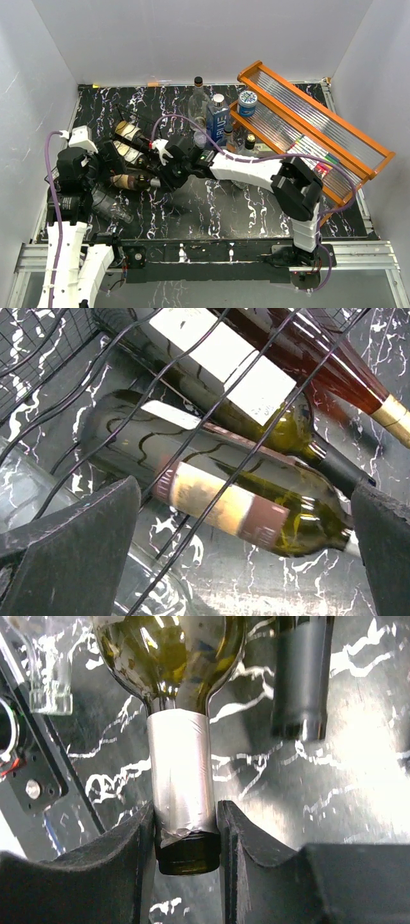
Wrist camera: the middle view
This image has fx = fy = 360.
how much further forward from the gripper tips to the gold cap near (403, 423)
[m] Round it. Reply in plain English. The forward distance from the fingertips along the gripper's pointing direction to the gold cap near (403, 423) is 0.16 meters.
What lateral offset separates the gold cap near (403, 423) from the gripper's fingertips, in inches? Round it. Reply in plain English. The left/right displacement of the gold cap near (403, 423) relative to the tool tip is 6 inches to the right.
